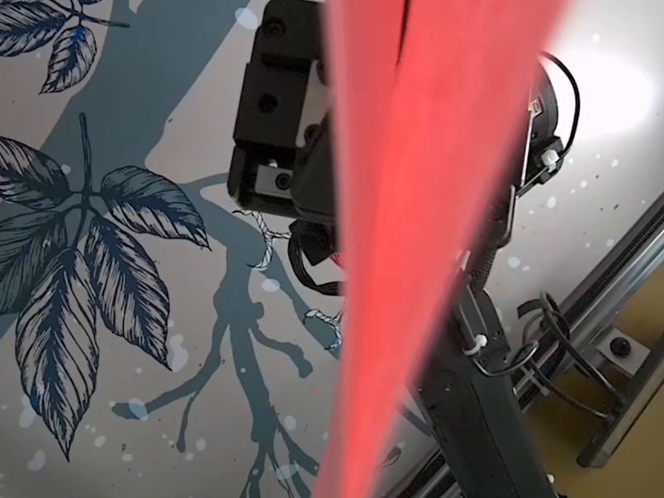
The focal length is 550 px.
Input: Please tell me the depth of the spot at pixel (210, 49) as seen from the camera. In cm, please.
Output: roughly 58.2cm
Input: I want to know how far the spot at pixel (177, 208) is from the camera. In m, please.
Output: roughly 0.616m
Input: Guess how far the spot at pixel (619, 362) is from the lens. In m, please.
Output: roughly 0.675m
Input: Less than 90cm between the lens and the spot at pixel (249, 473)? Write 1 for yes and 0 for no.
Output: 1
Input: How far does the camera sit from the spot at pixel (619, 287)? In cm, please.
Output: roughly 68.3cm
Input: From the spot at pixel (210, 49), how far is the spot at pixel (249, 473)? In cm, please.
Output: roughly 47.9cm
